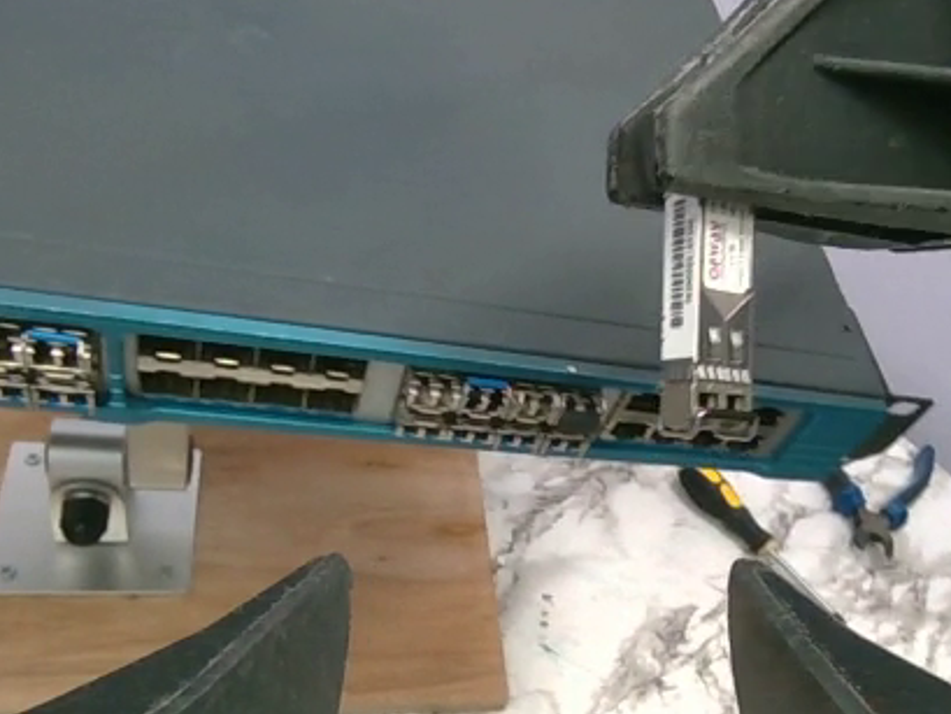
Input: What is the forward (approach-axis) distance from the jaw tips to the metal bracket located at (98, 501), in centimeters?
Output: 19.8 centimeters
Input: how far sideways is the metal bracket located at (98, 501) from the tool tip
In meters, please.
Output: 0.235 meters to the left
